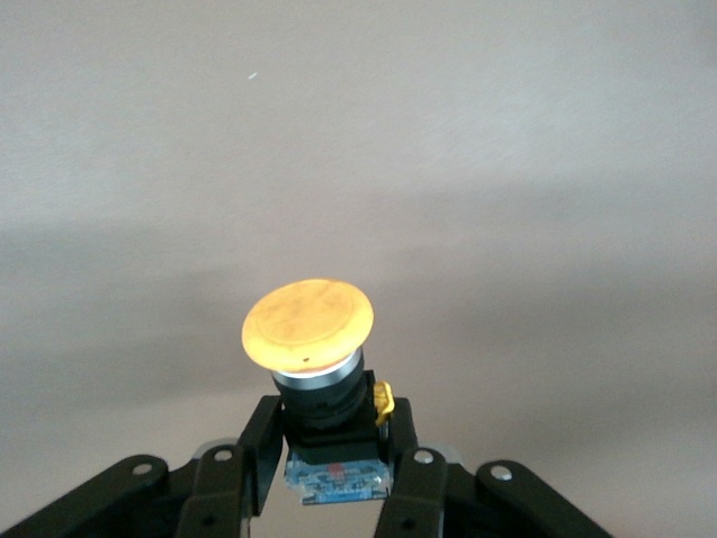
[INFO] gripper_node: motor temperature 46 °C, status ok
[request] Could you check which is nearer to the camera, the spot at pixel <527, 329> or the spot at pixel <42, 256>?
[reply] The nearer one is the spot at pixel <42, 256>.
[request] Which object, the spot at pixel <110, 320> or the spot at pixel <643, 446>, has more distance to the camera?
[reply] the spot at pixel <643, 446>
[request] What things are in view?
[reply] Yellow-topped push button, black gripper fingers, plain grey surface
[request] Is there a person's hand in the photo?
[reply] No, there is no hand in view.
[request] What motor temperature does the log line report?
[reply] The log line reports a motor temperature of 46 °C.
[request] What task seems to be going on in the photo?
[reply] A gripper is holding a push-button switch between its black fingers.
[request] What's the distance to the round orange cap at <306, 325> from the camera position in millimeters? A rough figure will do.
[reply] Depth: 119mm.
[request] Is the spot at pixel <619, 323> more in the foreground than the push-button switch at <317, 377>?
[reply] no
